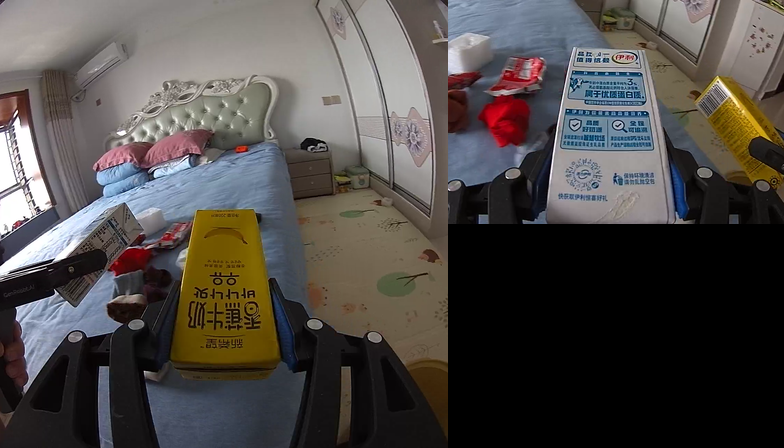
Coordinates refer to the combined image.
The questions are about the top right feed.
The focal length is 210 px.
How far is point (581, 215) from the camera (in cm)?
6.6
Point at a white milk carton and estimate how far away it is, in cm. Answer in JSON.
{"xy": [608, 136], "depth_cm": 9.2}
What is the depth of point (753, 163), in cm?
14.1
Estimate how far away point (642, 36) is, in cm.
204.6
